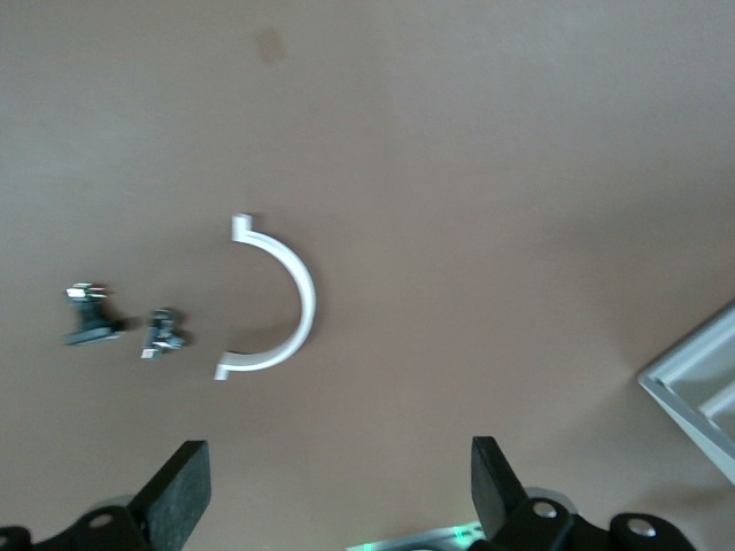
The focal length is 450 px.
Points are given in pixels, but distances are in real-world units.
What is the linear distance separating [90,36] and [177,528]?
466 millimetres

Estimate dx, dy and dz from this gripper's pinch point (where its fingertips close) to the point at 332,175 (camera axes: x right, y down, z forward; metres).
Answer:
(-0.030, -0.171, 0.296)

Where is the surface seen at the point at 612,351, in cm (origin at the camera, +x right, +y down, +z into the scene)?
(29.2, 8.6, 53.5)

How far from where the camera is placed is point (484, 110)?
0.444 metres

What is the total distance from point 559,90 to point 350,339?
1.127ft

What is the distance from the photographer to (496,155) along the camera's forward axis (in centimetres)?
45.8

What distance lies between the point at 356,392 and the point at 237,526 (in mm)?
272

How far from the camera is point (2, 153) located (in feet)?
1.462

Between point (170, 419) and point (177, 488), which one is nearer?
point (177, 488)

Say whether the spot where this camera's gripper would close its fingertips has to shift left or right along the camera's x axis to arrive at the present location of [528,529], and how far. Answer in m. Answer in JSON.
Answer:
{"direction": "right", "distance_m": 0.045}

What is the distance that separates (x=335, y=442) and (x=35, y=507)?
41.7 cm

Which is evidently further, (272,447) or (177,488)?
(272,447)

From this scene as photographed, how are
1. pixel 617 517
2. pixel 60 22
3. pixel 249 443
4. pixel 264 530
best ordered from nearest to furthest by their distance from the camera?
pixel 617 517 → pixel 60 22 → pixel 249 443 → pixel 264 530

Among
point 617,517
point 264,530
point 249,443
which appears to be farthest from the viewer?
point 264,530

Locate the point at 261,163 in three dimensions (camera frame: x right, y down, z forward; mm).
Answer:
(-113, -120, 456)

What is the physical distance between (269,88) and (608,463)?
2.033 feet

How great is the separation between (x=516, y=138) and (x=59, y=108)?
0.456 meters

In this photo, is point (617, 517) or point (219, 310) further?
point (219, 310)

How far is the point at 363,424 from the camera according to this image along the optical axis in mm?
561

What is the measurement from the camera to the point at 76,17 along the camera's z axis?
0.409 meters

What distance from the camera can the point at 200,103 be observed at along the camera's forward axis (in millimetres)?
435

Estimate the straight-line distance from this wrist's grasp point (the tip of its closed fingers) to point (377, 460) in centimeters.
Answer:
45.1

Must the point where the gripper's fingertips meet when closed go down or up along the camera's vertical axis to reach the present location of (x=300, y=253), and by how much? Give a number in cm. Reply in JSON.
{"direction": "up", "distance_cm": 9.2}

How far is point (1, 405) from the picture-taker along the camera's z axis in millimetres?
540

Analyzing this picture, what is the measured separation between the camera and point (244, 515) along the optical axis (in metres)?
0.606

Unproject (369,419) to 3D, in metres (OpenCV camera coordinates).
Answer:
(-0.002, 0.175, 0.559)

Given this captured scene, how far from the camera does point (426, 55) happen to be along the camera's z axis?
42.6cm
